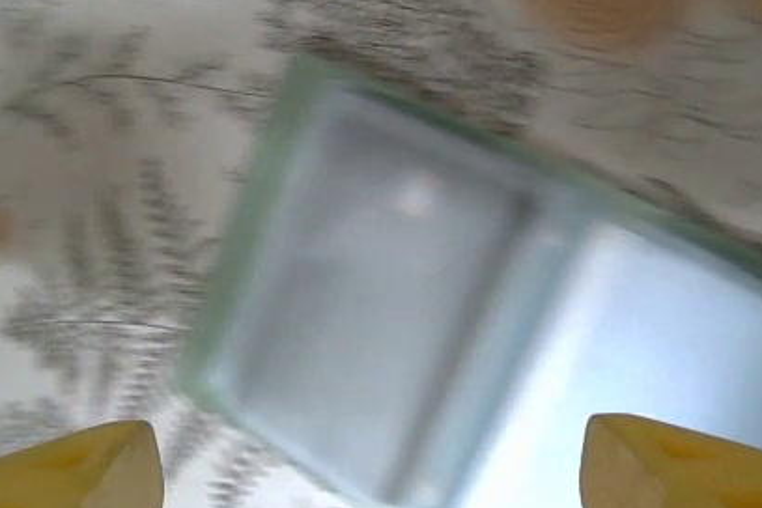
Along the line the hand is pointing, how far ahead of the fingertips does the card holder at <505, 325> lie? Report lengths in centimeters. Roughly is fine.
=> 7 cm
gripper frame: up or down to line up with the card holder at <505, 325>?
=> Down
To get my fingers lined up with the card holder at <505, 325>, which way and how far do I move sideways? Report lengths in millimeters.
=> Right 32 mm
